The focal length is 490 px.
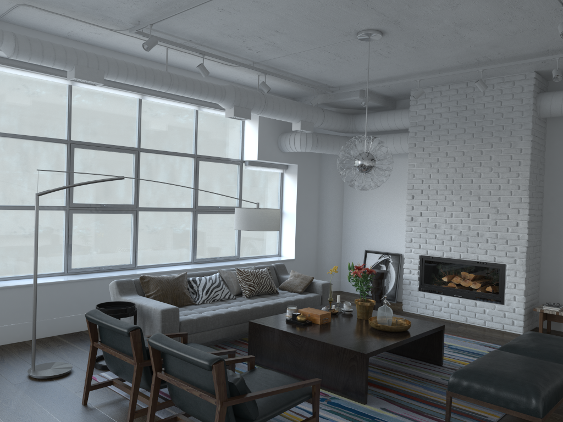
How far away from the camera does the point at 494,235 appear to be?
6.22m

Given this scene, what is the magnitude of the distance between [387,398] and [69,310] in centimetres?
357

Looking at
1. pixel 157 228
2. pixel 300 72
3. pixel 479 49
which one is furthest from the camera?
pixel 157 228

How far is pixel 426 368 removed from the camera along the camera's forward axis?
15.1 ft

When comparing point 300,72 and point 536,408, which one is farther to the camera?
point 300,72

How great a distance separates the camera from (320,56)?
222 inches

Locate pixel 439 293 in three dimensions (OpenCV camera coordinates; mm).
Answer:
(2176, 1131, 6711)

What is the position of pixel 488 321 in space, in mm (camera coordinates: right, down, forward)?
(2663, 1418, 6273)

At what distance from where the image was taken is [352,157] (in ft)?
15.2

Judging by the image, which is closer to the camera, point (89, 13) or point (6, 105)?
point (89, 13)

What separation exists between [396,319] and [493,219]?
2.58 m

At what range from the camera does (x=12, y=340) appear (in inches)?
196

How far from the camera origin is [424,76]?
6132mm

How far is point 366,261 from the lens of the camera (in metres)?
8.13

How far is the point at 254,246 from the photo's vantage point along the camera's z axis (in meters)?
29.9

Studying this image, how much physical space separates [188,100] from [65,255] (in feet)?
8.53

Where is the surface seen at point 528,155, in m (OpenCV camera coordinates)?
(3.01, -0.67, 5.95)

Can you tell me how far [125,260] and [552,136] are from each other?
19.5m

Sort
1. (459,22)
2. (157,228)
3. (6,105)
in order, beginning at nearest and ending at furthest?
1. (459,22)
2. (6,105)
3. (157,228)

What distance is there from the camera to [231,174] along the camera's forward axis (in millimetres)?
28302

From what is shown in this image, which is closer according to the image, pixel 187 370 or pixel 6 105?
pixel 187 370

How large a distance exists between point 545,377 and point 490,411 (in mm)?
692

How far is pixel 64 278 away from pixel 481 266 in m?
5.11
